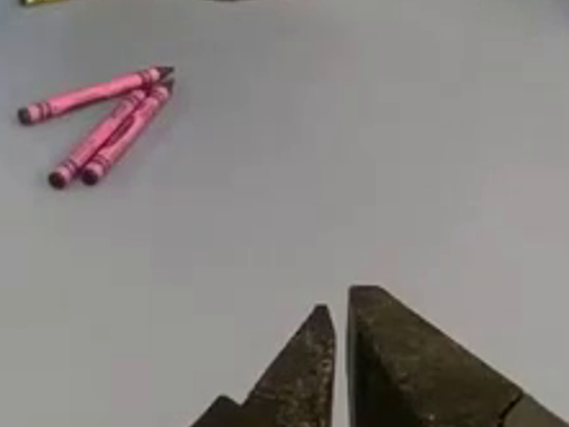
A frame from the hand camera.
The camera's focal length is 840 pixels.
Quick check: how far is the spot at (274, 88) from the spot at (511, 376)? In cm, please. Approx. 20.0cm.
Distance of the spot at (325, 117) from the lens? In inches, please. Approx. 17.9in.
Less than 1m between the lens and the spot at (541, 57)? Yes.
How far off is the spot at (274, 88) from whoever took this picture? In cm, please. Approx. 46.0cm.
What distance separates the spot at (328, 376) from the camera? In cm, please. Approx. 7.9cm.
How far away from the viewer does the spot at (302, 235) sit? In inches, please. Approx. 15.1in.
